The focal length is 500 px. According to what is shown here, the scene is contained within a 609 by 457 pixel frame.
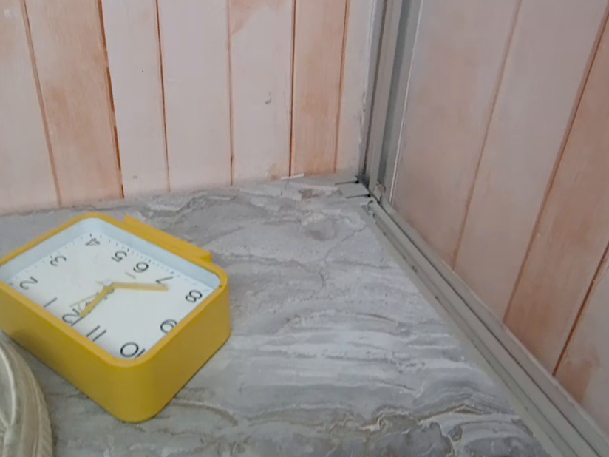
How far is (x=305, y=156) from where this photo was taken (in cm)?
53.9

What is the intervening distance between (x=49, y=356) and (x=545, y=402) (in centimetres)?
30.3

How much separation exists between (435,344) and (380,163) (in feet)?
0.777

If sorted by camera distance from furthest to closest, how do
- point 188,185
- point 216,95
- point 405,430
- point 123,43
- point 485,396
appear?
point 188,185
point 216,95
point 123,43
point 485,396
point 405,430

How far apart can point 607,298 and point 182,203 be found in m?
0.351

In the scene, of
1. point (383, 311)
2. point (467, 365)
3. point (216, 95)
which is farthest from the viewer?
point (216, 95)

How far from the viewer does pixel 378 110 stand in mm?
520

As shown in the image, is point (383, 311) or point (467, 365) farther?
point (383, 311)

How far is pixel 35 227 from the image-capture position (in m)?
0.431

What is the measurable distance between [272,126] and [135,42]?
0.508 feet

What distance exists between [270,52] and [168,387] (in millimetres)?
317

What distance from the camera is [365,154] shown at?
21.78 inches

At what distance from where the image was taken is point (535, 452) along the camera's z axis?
29.3 centimetres

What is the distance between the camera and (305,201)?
0.500 meters

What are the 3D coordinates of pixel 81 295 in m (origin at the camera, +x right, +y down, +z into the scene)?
(-0.143, 0.039, 0.303)

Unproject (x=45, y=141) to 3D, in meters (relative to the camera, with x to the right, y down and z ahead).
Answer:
(-0.254, -0.079, 0.455)

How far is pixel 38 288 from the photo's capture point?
305mm

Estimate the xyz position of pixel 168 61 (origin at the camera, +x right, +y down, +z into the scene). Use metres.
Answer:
(-0.131, -0.148, 0.454)

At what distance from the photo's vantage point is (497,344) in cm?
37.4

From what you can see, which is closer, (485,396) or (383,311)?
(485,396)

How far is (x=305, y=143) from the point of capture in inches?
20.95
